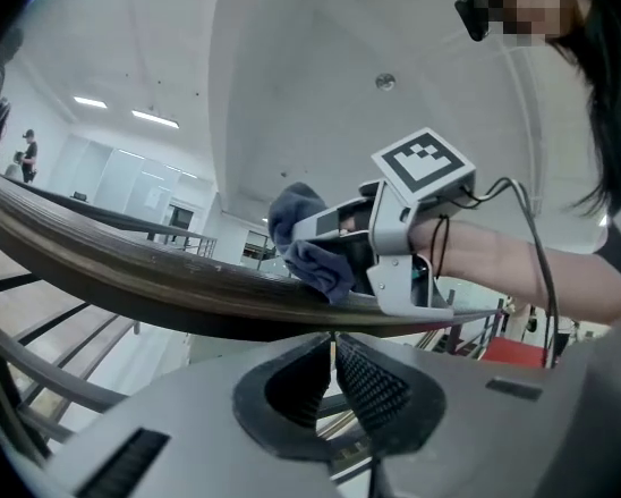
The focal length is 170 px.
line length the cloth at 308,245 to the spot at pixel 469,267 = 15.9cm
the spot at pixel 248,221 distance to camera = 705.9cm
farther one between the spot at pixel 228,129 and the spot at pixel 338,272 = the spot at pixel 228,129
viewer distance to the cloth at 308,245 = 17.8cm
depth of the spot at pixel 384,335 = 30.7cm
